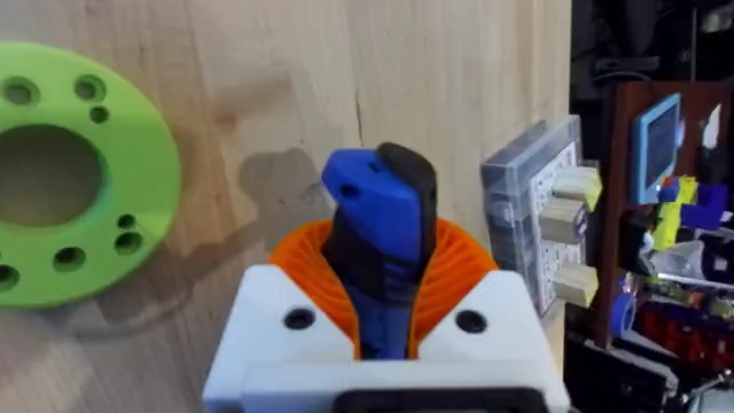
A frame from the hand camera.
Prompt: which is deeper the point at (270,161) or the point at (65,348)
Response: point at (270,161)

Prompt: How far off is the screwdriver at pixel (379,231) from whoever took this picture in m? Just the number.
Response: 0.161

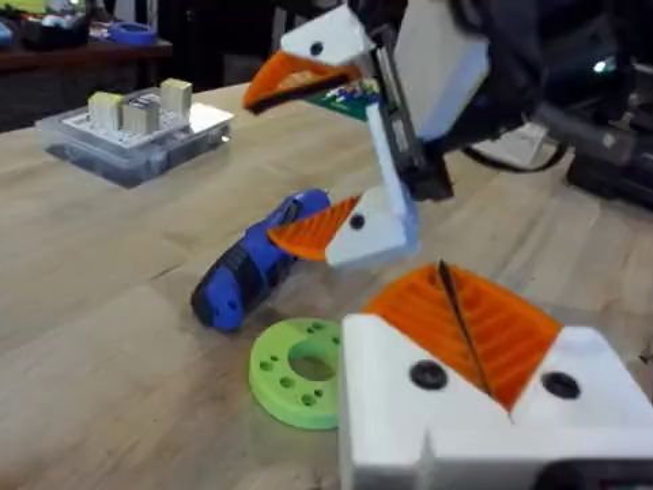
Prompt: which is deeper the screwdriver at pixel (252,266) or the point at (381,238)
Response: screwdriver at pixel (252,266)

Prompt: How far off is the point at (389,165) from whoever took this picture in m? Just the number.
Response: 0.288

